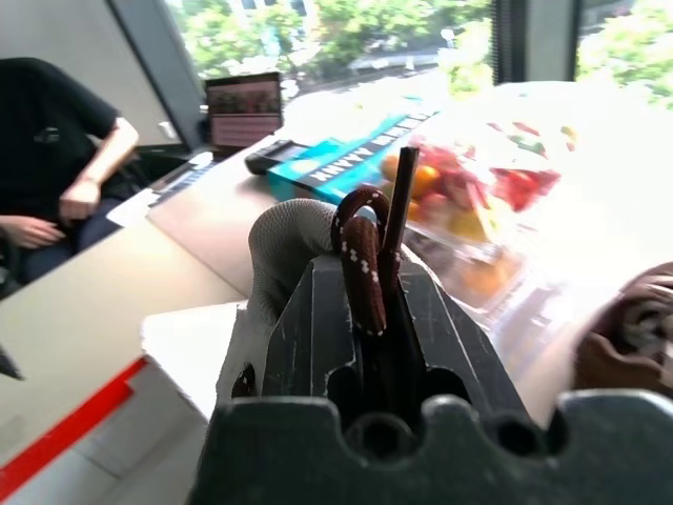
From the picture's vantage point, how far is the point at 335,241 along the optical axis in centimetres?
8.6

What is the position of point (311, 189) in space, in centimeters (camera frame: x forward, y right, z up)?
(40.3, -1.9, 6.0)

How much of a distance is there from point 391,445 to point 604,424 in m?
0.029

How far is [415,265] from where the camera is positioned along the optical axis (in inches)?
3.27

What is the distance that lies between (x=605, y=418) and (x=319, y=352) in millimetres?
40

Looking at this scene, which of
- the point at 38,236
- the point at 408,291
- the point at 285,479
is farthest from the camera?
the point at 38,236

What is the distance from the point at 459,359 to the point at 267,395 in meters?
0.030

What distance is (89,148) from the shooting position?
1.215 meters

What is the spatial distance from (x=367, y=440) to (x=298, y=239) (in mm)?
59

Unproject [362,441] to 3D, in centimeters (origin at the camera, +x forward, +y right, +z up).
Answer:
(6.1, 0.5, -2.8)

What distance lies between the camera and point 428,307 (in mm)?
71

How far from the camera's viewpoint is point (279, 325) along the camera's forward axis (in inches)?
2.72

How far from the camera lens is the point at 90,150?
1217mm

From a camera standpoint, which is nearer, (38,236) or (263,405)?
(263,405)

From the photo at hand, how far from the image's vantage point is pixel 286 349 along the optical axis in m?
0.065

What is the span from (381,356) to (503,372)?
0.064 ft

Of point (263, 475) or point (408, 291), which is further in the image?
point (408, 291)

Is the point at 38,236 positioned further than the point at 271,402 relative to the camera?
Yes

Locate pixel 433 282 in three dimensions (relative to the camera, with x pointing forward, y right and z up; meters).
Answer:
(0.077, 0.019, -0.006)

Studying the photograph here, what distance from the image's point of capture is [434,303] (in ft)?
0.238

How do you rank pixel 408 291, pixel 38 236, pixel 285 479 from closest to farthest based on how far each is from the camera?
pixel 285 479
pixel 408 291
pixel 38 236

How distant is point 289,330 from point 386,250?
2.3 cm

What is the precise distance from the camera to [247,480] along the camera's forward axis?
5.0cm
